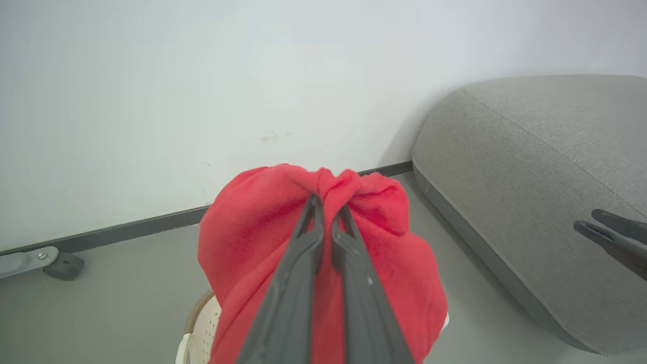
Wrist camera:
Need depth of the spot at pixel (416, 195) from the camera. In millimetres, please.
717 millimetres.
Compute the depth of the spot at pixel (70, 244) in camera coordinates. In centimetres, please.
48.1 centimetres.
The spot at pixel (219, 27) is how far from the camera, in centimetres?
34.0 centimetres.
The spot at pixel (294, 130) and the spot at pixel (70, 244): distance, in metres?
0.526 metres.
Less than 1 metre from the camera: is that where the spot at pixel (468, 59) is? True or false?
True.
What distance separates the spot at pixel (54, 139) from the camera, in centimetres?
35.0 centimetres.
